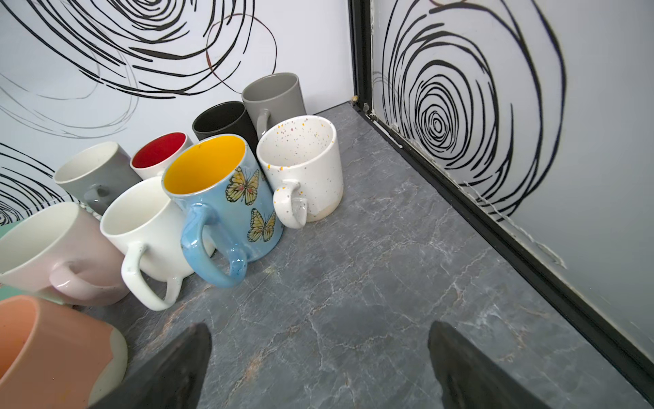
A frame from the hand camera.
Could a parallel gripper set to 10 cm close around the white speckled mug located at (x=300, y=166)?
Yes.

Check the length of the white speckled mug located at (x=300, y=166). (Unit: centimetres)
About 11.9 cm.

